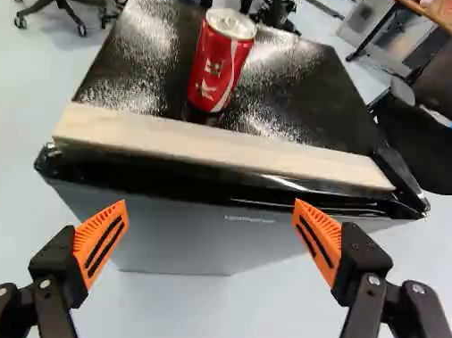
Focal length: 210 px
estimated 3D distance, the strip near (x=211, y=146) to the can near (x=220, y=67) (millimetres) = 87
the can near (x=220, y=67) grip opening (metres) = 0.056
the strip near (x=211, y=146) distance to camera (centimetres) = 24.8
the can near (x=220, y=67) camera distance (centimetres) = 23.0
